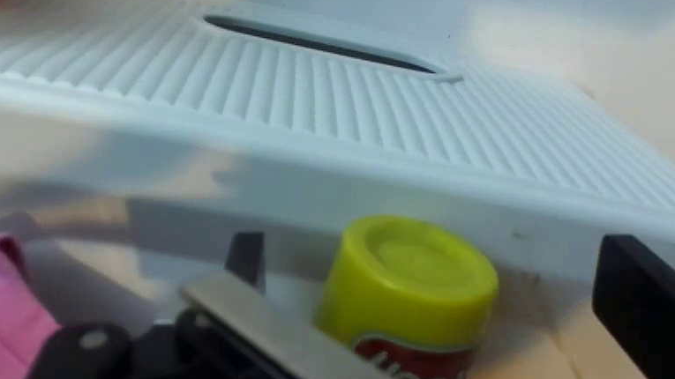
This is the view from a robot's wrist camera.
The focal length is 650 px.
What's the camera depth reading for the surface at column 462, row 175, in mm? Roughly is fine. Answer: 169 mm
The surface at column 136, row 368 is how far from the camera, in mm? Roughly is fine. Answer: 106 mm
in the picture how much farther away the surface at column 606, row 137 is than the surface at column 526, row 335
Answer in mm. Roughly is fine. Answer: 43 mm
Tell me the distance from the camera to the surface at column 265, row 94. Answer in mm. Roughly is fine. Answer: 188 mm
